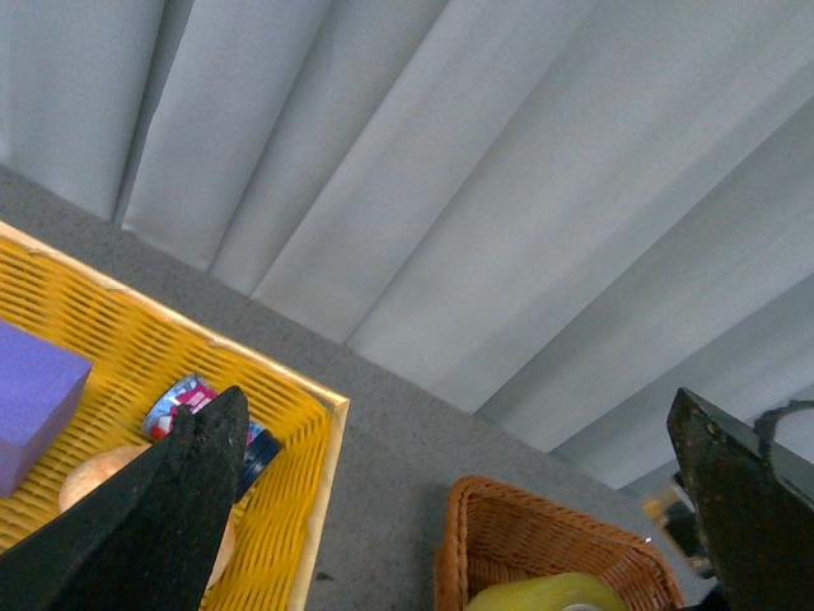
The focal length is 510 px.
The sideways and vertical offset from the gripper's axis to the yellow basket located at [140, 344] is 0.189 metres left and 0.122 metres down.
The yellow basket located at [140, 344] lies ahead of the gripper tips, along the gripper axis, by 0.206 metres.
